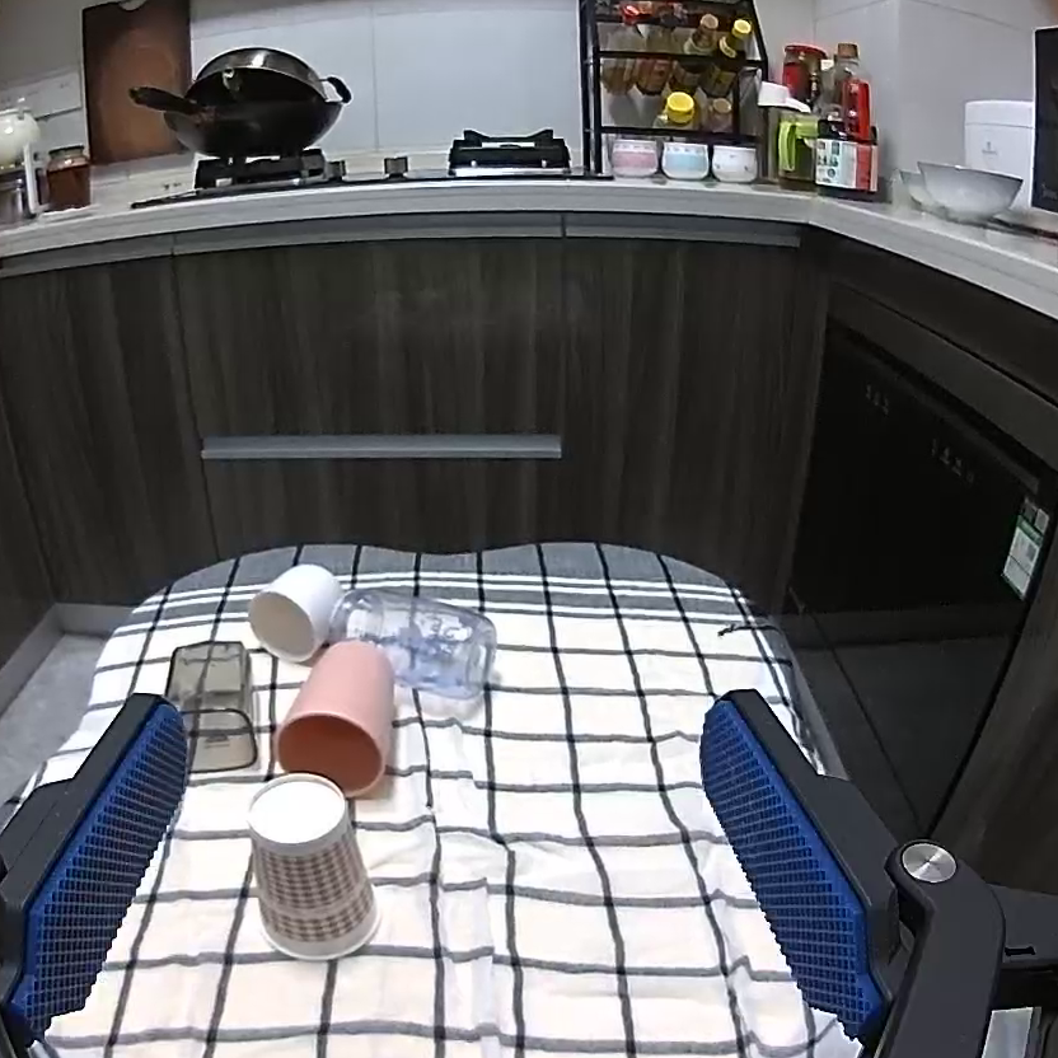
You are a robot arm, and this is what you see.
Question: Please say which way the white cup @ (293,609) must be moved horizontally for it to be centred in this photo.
Answer: right

Question: The spice rack @ (604,41) is where the white cup @ (293,609) has to end up. Which way does it move, left or right?
Answer: right

Question: What depth direction, closer to the camera or farther from it, takes the pink cup @ (336,730) to the spice rack @ (604,41)?
Answer: farther

Question: If the robot picked up the patterned paper cup @ (314,890), which horizontal direction would it need to carry it to reach the spice rack @ (604,41)?
Answer: right

Question: Is it left or right that the pink cup @ (336,730) needs to move in order to be horizontally centred in the image?
Answer: right

Question: Toward the patterned paper cup @ (314,890) in the image: is the spice rack @ (604,41) moved up or down?
Answer: down

Question: I'm curious, is the white cup @ (293,609) narrower than 40 millimeters?
Answer: nope

